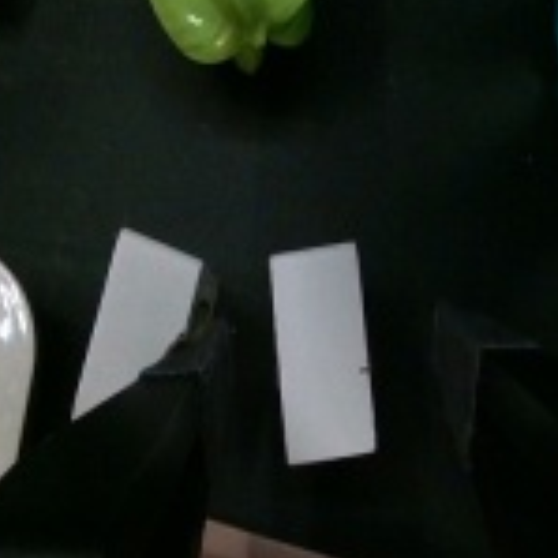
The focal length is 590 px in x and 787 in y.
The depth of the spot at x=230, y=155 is 168 mm.
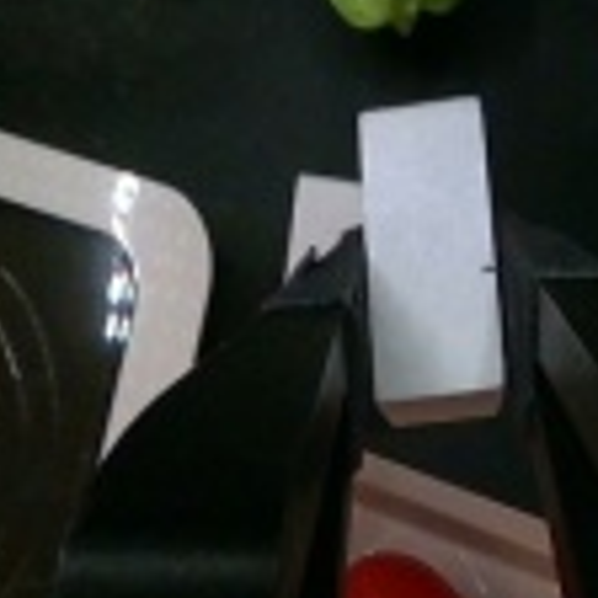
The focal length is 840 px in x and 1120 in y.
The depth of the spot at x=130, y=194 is 237 mm.
